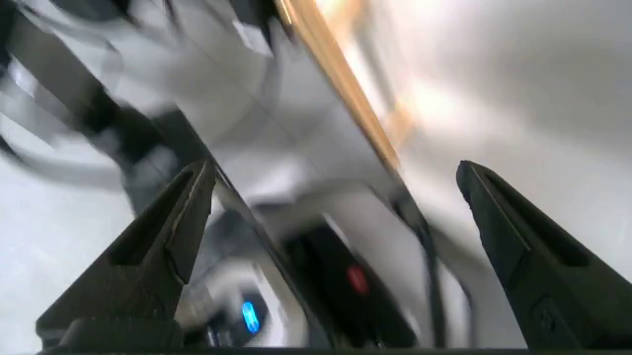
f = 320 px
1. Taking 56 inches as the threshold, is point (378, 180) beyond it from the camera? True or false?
false
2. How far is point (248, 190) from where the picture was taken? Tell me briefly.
Estimated at 38.5 inches.
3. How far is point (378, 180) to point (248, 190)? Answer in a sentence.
They're about 15.4 inches apart.
